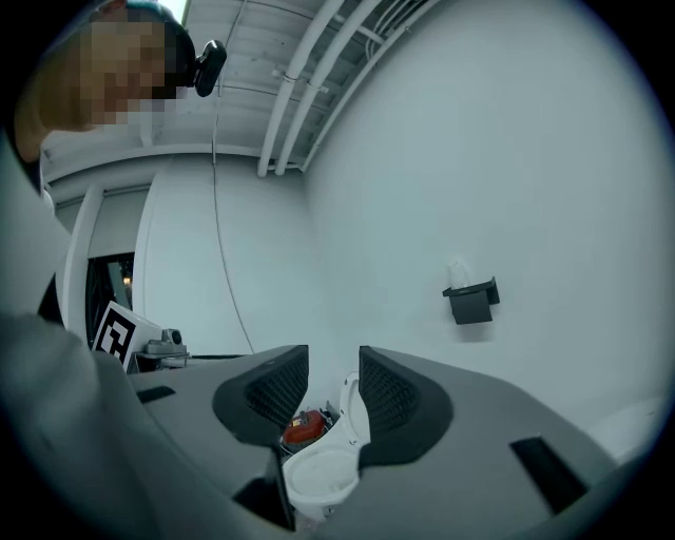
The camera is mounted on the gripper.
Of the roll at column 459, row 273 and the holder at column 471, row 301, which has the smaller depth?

The holder.

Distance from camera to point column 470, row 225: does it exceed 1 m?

No.

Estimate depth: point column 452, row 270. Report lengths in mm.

513 mm.

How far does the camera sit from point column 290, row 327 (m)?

1.179 m.

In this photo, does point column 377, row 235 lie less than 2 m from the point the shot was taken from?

Yes.

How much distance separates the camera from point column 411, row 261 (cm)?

73.0 cm.

